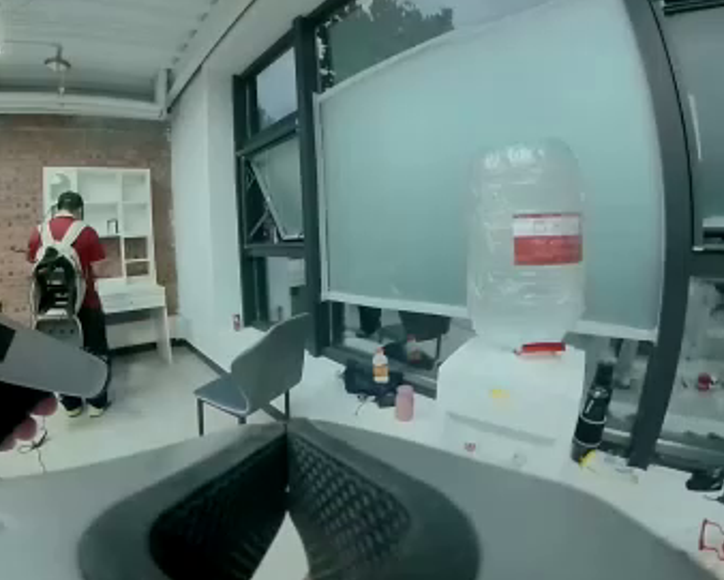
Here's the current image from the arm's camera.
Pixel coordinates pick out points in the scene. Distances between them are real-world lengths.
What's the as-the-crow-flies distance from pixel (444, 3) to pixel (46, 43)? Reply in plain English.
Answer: The distance from pixel (444, 3) to pixel (46, 43) is 2.96 metres.
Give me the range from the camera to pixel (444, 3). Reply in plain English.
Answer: Relative to the camera, pixel (444, 3) sits at a depth of 1.21 metres.
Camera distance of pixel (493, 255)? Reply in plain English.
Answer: The depth at pixel (493, 255) is 0.69 metres.
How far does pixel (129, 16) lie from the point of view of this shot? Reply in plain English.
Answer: The picture puts pixel (129, 16) at a depth of 1.50 metres.
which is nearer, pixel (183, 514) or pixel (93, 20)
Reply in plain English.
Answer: Between pixel (93, 20) and pixel (183, 514), the nearer to the camera turns out to be pixel (183, 514).
